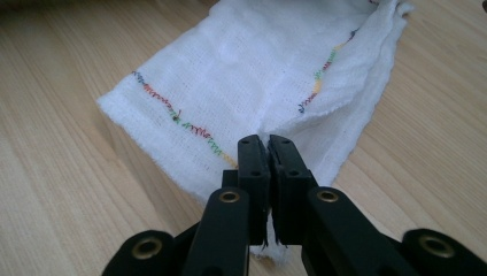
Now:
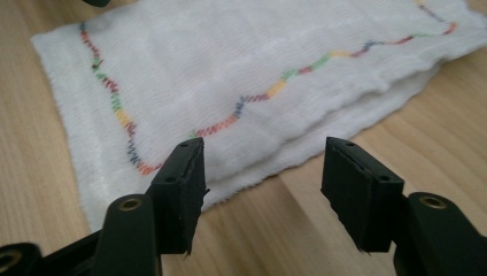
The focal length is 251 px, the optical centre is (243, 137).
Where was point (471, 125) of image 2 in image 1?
[382, 127]
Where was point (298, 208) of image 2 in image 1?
hidden
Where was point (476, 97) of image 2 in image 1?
[385, 103]
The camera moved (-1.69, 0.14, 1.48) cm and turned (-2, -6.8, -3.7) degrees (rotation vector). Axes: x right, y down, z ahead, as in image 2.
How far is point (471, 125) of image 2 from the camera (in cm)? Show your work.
Same point in image 1: (382, 127)
Lens distortion: small
With the camera's turn undone = (382, 127) rotated by (2, 6.8, 3.7) degrees = (425, 128)
Parallax in x = 425 - 471 = -46 px
Pixels from centre = 425 - 243 = 182 px
Depth = (focal length * move right - pixels from centre * move ahead) / parallax = (251 * (-1.69) - 182 * 1.48) / (-46) = (-424.19 - 269.36) / (-46) = -693.55 / (-46) = 15.1 cm
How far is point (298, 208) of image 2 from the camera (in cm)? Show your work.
Same point in image 1: hidden, so can't triangulate
Estimated depth ~ 12.1 cm
